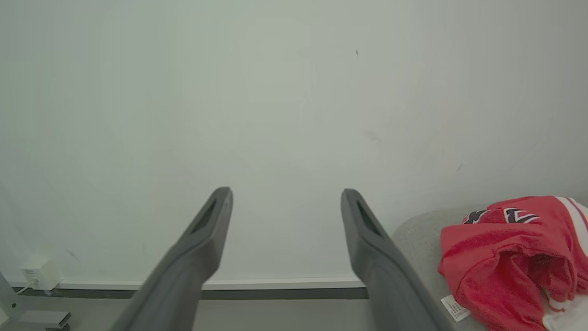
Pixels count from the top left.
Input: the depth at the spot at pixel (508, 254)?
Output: 24.1 cm
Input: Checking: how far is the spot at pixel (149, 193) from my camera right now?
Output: 67.8 cm
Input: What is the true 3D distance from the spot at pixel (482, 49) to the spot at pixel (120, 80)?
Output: 69.2 cm
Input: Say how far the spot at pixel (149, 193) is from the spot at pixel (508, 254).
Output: 70.7 cm
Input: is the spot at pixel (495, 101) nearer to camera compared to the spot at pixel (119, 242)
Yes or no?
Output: Yes
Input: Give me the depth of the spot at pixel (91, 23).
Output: 54.3 cm
